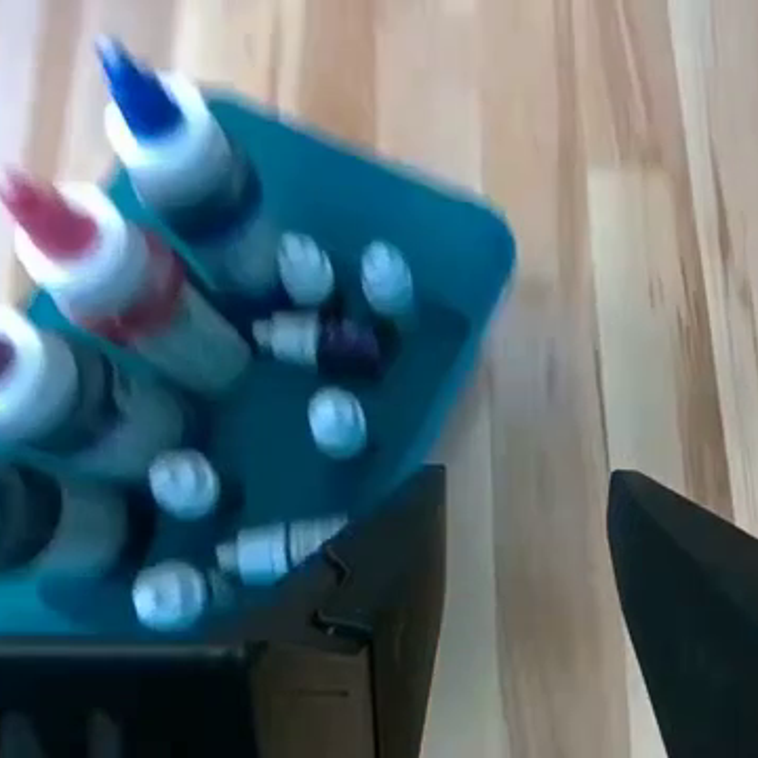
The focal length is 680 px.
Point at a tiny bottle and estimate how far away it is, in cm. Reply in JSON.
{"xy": [41, 390], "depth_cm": 16.4}
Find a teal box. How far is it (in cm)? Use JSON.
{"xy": [340, 196], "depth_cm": 22.6}
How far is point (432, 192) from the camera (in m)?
0.211
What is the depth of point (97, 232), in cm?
16.9
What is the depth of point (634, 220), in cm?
28.1
